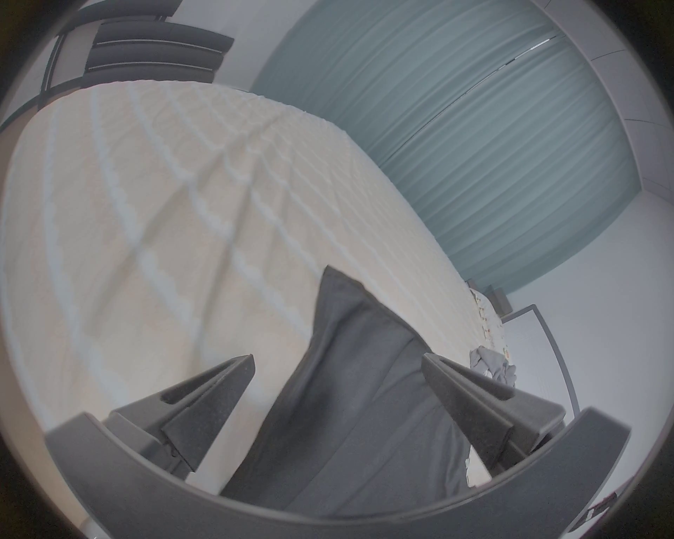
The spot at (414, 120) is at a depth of 106.3 centimeters.
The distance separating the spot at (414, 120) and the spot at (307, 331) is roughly 159.6 centimeters.
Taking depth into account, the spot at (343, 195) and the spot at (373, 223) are 10.2 centimeters apart.
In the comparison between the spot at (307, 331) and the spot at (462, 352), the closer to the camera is the spot at (307, 331).
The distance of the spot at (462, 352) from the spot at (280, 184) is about 65.7 centimeters.
